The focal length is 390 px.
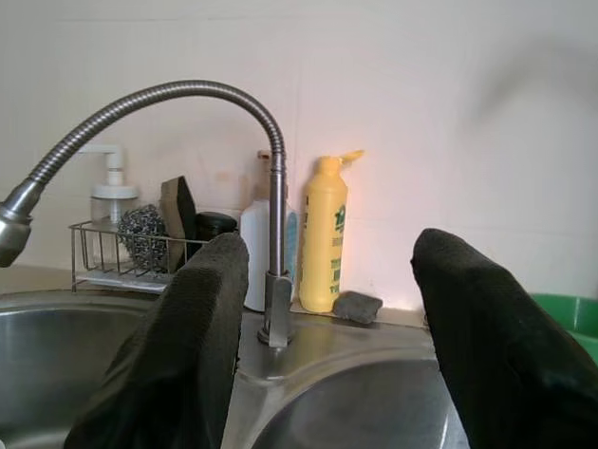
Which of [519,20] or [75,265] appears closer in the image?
[519,20]

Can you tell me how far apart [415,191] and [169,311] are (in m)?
0.444

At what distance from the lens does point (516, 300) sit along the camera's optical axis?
0.065 meters

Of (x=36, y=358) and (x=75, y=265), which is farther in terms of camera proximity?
(x=75, y=265)

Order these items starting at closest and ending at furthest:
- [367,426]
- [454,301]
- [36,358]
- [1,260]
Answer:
[454,301]
[1,260]
[367,426]
[36,358]

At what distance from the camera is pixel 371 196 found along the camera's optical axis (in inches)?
18.87

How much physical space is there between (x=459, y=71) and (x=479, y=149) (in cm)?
9.4

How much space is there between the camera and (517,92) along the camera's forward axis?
17.41 inches

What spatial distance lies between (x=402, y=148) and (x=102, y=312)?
0.406 meters

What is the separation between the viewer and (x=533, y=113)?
1.452 ft

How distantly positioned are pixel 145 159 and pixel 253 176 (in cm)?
14.9

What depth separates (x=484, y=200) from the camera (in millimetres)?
462

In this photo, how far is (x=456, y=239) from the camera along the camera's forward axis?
0.312 feet

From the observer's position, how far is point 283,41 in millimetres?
471

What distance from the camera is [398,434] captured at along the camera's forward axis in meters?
0.373

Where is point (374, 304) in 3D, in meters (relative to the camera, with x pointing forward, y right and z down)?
(0.471, 0.092, 0.097)

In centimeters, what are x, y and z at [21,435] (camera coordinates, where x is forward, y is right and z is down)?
(41.1, -29.3, 22.2)

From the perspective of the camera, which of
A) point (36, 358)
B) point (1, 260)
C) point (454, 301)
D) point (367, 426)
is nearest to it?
point (454, 301)

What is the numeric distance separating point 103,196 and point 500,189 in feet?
1.583

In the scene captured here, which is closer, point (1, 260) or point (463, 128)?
point (1, 260)

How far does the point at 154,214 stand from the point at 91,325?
0.146 metres

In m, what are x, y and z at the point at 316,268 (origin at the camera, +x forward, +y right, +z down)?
(0.457, 0.021, 0.051)

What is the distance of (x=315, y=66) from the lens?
1.538ft
